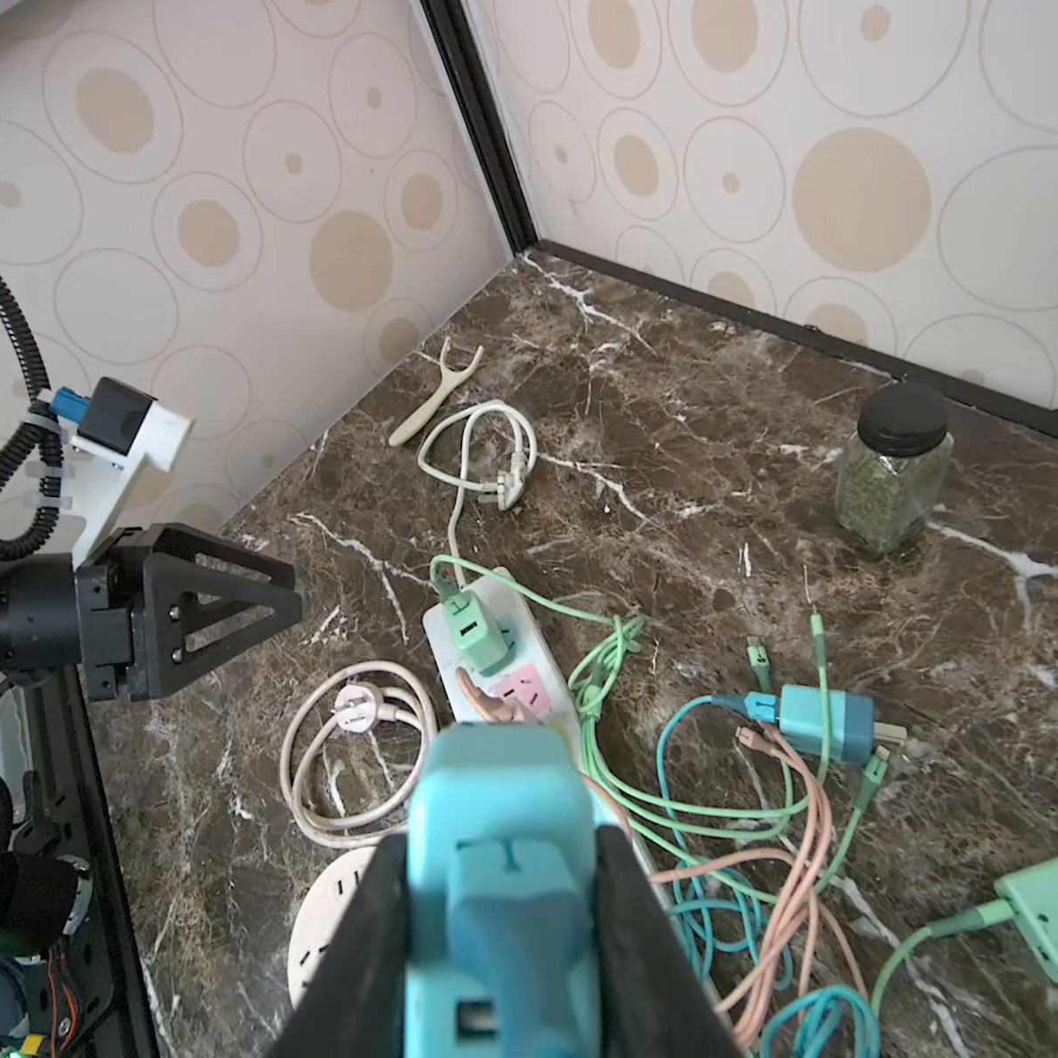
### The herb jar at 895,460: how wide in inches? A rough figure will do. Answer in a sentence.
The herb jar at 895,460 is roughly 2 in across.

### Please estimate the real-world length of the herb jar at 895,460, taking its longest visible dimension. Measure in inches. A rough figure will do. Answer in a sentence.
Measured end to end, the herb jar at 895,460 is approximately 4 in.

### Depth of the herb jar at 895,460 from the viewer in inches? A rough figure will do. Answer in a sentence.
From where the picture was taken, the herb jar at 895,460 is about 13 in away.

